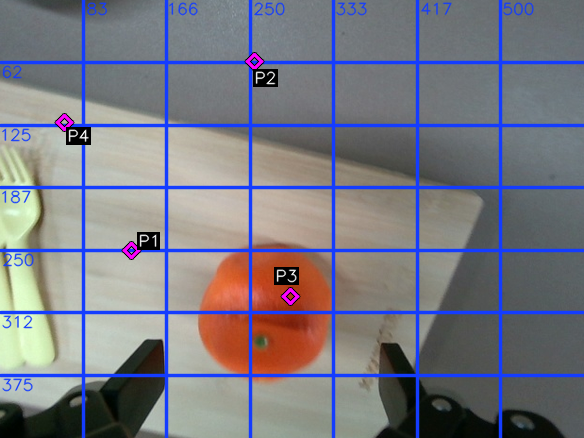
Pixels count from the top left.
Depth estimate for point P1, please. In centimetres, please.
About 23.3 centimetres from the camera.
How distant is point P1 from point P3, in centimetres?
The distance is about 11.5 centimetres.
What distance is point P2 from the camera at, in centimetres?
I'd say 20.5 centimetres.
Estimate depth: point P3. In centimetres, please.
Maybe 18.2 centimetres.
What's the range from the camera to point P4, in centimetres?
I'd say 20.9 centimetres.
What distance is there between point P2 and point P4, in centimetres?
Roughly 11.3 centimetres.
